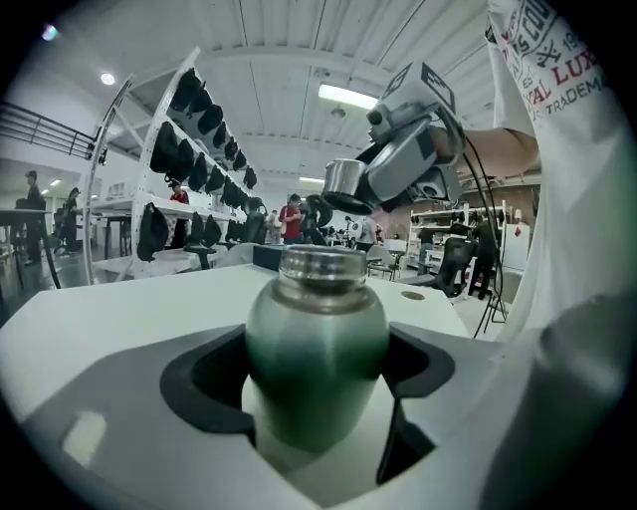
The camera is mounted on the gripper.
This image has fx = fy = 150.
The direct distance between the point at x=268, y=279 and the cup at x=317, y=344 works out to 13.4 inches.
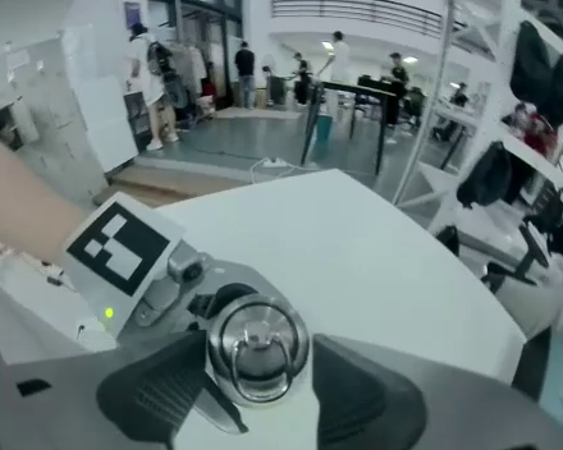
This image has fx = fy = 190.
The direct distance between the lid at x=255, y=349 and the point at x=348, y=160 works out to 86.5 inches.
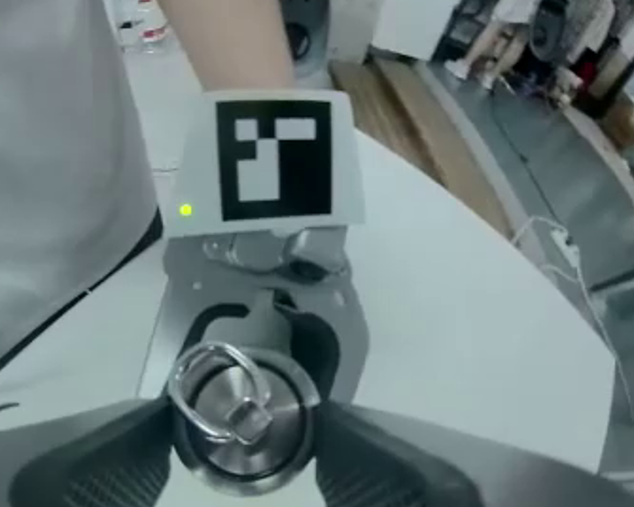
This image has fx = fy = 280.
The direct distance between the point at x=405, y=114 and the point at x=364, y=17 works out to 31.4 inches.
